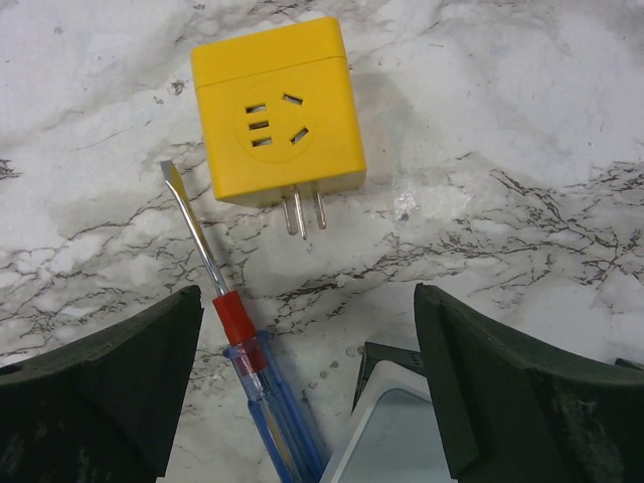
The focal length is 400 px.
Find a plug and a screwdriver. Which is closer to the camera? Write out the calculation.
Plug: at (276, 103), depth ≈ 14.5 cm
Screwdriver: at (287, 437), depth ≈ 19.3 cm
Depths: 14.5 < 19.3
Closer to the camera: plug
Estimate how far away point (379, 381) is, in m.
0.16
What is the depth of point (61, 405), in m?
0.07
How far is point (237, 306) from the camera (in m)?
0.19
